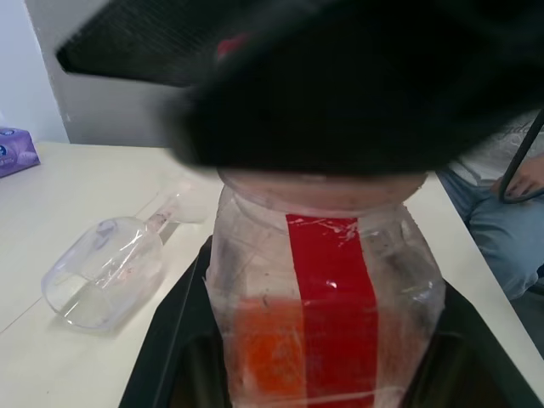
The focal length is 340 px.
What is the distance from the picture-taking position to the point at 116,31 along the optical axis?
7.4 cm

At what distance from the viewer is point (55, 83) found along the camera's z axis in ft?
2.431

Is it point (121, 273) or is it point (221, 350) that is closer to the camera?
point (221, 350)

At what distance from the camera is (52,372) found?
229mm

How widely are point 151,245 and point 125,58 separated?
0.234 meters

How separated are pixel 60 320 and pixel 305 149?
0.295m

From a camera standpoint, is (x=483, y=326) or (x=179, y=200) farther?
(x=179, y=200)

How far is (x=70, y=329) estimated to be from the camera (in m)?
0.263

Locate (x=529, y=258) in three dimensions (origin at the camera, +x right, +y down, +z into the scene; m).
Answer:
(0.591, 0.122, 0.763)

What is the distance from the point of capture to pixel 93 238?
26.4 cm

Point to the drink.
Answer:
(269, 346)

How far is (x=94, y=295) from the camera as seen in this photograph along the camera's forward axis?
25.5cm

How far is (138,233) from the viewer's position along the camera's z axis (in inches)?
11.18

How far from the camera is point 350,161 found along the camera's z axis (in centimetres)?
6.5

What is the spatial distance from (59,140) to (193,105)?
2.844 feet

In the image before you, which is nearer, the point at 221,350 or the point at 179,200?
the point at 221,350

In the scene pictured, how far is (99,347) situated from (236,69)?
25.9 cm

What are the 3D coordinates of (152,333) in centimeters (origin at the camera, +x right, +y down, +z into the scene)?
(-2.2, 2.3, 6.0)
